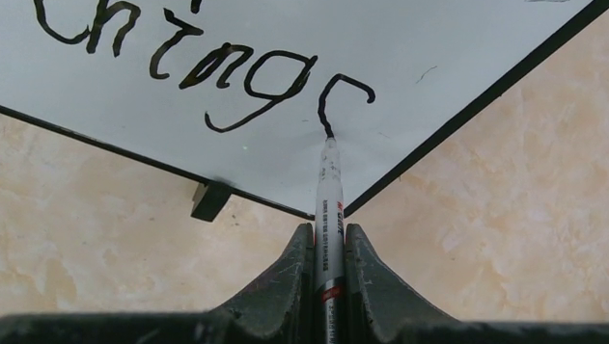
Question: Where in the image can you see a thin marker?
Answer: (331, 191)

Question: Between the spot at (40, 161) and the spot at (519, 10), which is at greater depth? Answer in a sentence.
Answer: Between the spot at (519, 10) and the spot at (40, 161), the one that lies farther from the camera is the spot at (40, 161).

Question: So how far away from us is the whiteboard located at (477, 6) in this picture? (in m) Answer in a sentence.
Answer: The distance from the camera to the whiteboard located at (477, 6) is 0.126 metres.

